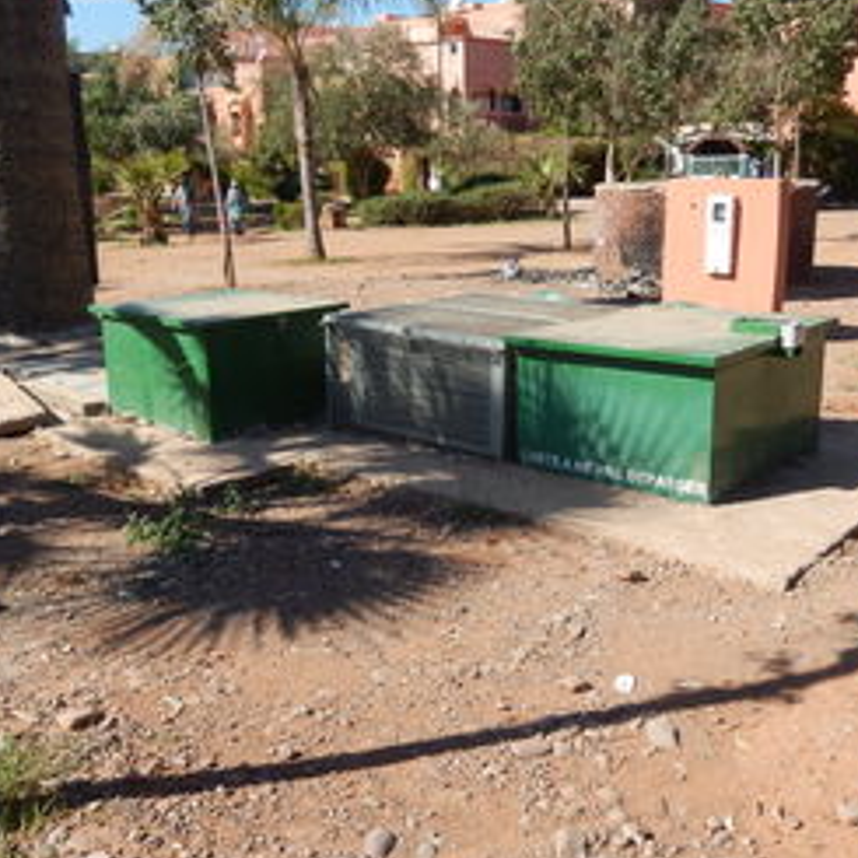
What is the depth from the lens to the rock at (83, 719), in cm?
295.3
